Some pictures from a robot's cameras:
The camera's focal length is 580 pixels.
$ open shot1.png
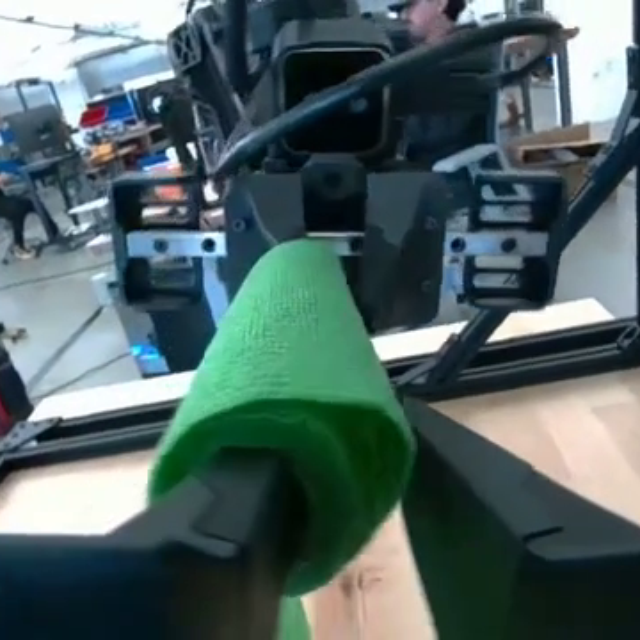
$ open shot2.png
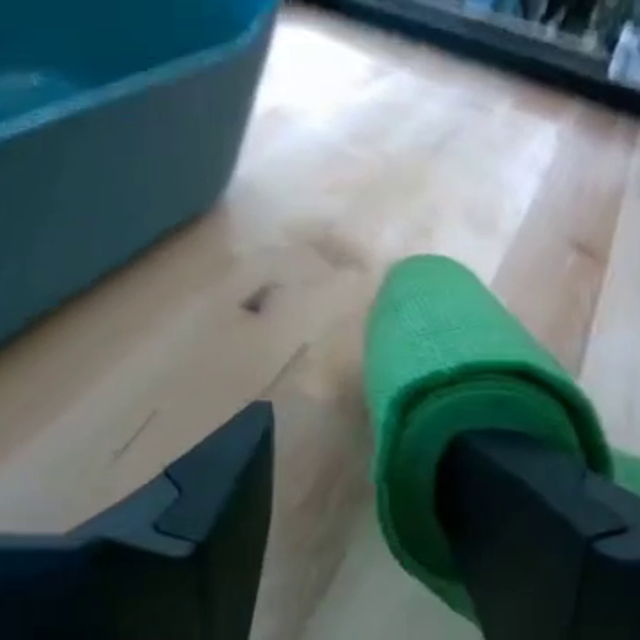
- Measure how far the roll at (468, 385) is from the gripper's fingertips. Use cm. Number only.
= 2.7
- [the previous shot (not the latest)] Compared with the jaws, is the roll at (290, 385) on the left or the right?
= left
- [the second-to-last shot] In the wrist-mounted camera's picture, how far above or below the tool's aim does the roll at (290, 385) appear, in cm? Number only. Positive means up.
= 1.8
